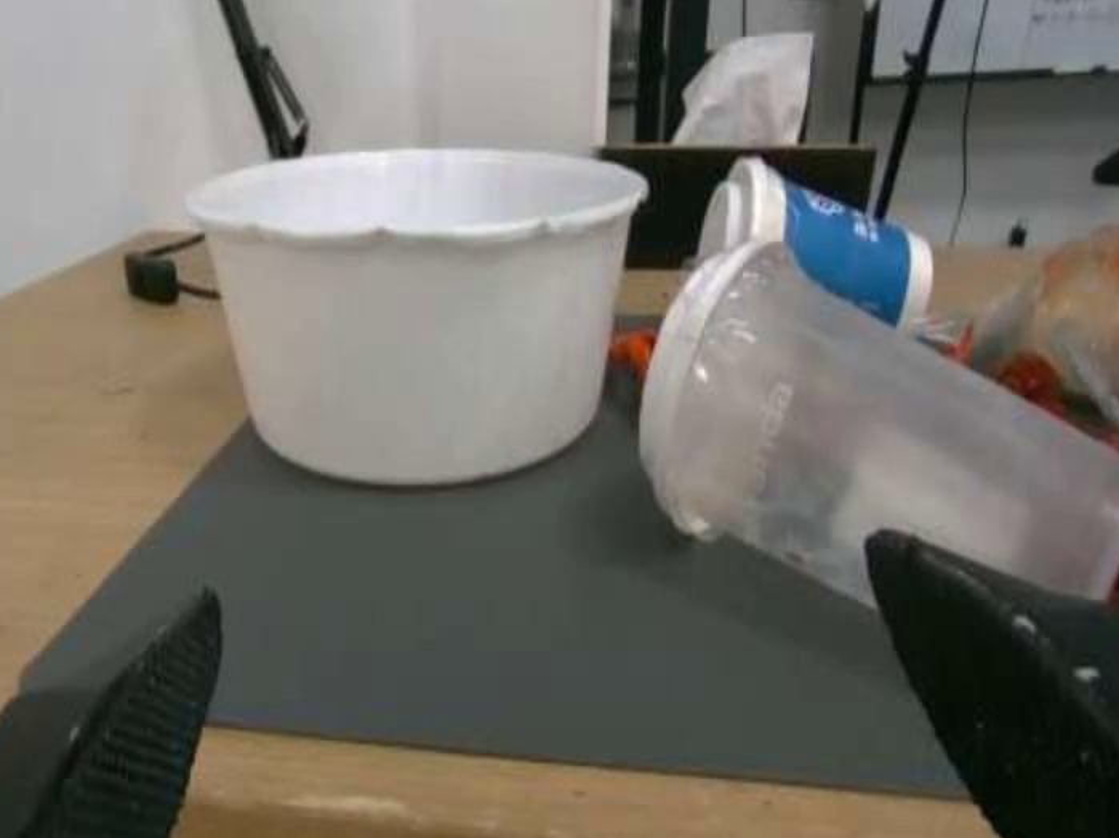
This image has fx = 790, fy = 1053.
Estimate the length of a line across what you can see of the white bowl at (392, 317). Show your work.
Physical span ≈ 17.5 cm
Edges: (228, 317), (612, 317)
Span in the image = 612 − 228 = 384 px
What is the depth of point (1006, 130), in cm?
239.4
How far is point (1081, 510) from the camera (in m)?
0.205
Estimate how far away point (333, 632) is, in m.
0.270
